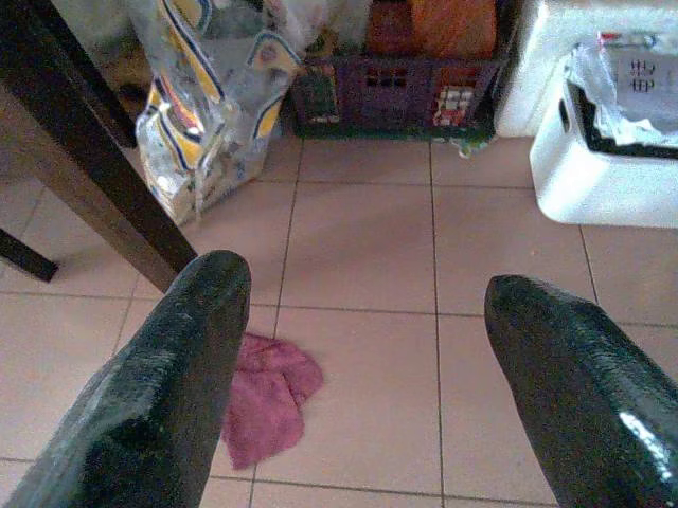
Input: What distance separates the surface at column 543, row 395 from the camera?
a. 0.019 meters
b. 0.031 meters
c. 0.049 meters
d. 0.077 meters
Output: d
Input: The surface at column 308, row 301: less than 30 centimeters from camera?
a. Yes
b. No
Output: b
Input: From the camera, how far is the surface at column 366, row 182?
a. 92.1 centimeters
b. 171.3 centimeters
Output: a
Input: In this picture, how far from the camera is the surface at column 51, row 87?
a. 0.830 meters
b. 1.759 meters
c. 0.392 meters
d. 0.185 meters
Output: c
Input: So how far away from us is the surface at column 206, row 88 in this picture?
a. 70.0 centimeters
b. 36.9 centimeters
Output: a
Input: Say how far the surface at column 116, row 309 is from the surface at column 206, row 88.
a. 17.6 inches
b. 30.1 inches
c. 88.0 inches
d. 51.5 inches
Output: a
